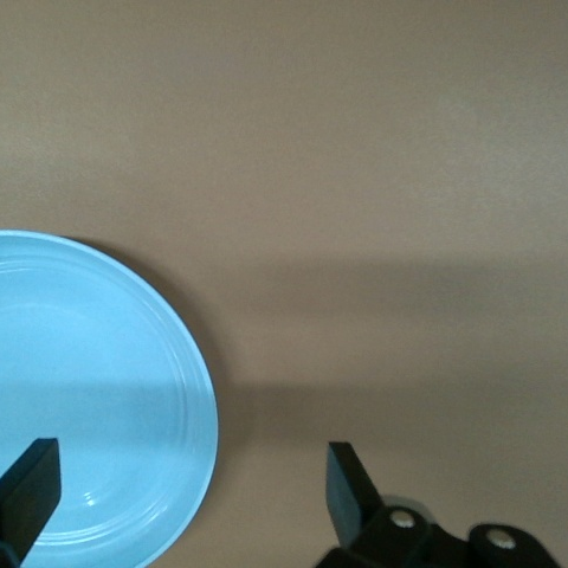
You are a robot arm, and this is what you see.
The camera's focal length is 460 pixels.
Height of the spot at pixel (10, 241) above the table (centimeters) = 1.6
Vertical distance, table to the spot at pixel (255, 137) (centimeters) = 0.0
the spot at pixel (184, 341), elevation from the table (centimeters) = 1.7
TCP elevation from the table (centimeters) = 8.8
